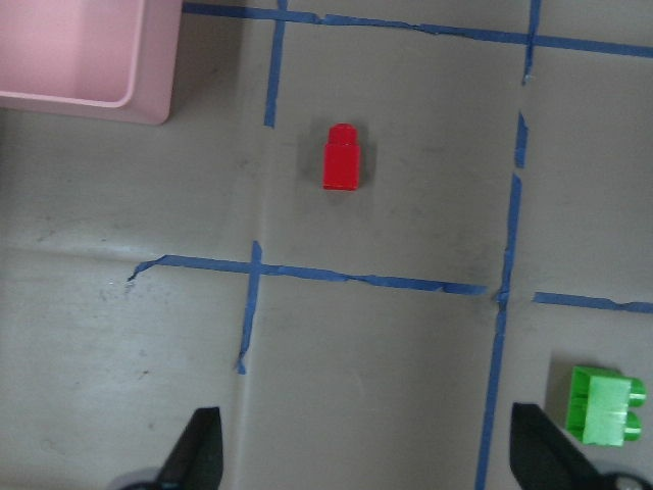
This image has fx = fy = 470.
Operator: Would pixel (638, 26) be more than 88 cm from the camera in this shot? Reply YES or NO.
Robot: NO
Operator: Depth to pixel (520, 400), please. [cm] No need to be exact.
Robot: 45
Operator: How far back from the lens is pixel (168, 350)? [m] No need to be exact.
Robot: 0.46
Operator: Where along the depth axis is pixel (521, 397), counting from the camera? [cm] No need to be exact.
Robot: 45
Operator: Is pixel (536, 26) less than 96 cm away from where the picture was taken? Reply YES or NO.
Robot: YES
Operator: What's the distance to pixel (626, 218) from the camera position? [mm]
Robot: 448
